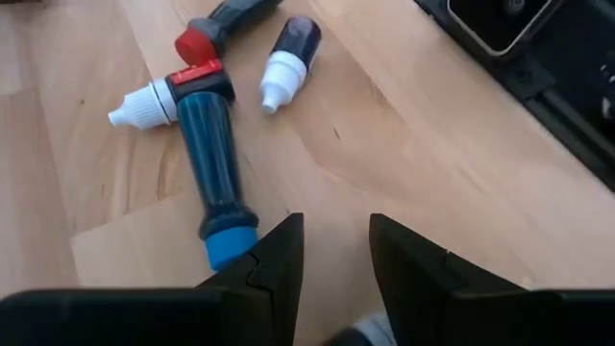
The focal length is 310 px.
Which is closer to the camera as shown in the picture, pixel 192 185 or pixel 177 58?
pixel 192 185

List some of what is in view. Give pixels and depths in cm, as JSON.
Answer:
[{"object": "white cap", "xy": [287, 58], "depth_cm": 12.4}, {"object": "red-capped tube", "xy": [216, 28], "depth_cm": 13.2}, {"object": "small white-capped bottle", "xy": [370, 331], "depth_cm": 9.7}, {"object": "dark blue tube", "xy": [213, 164], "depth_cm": 10.0}]

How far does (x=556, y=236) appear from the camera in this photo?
114mm

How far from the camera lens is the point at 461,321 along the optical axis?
0.174ft

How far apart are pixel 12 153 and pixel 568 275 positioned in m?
0.209

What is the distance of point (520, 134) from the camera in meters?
0.133

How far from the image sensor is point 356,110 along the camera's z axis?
134 mm

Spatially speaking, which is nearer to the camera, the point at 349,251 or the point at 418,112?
the point at 349,251

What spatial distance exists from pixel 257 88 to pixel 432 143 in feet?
0.258

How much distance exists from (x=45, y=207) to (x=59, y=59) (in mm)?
73

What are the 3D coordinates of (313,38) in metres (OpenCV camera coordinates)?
(0.002, -0.058, 0.132)

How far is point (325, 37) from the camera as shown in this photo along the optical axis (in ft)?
0.499

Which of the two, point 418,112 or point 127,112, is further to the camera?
point 418,112

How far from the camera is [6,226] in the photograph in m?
0.106

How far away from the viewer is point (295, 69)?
4.87 inches

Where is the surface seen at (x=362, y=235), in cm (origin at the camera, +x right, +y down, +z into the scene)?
(1.9, 2.1, 11.1)

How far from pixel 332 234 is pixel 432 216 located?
0.126ft

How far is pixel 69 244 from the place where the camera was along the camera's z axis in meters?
0.104
